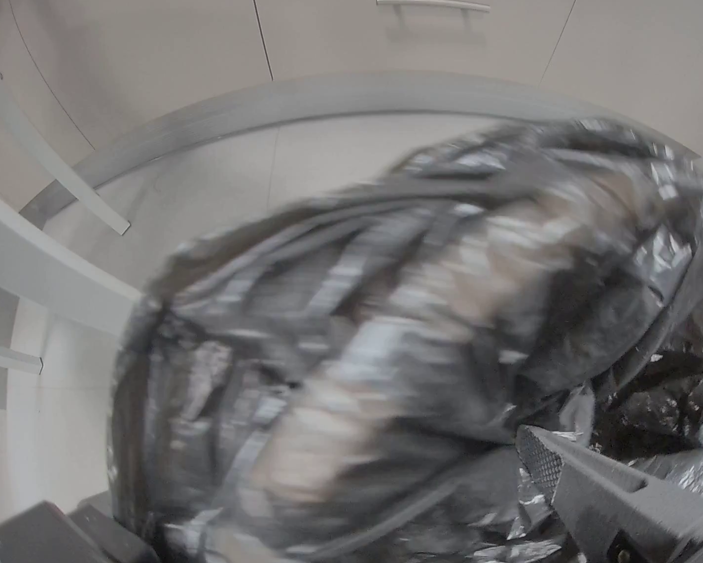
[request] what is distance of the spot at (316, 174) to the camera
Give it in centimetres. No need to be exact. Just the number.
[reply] 40
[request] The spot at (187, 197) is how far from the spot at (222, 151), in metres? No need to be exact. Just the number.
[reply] 0.12
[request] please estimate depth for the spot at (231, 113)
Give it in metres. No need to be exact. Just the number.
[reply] 0.43
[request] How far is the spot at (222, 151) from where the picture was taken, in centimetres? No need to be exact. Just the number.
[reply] 45
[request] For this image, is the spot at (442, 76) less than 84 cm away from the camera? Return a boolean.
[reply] True
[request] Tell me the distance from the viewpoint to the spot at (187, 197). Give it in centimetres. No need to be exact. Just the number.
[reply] 41
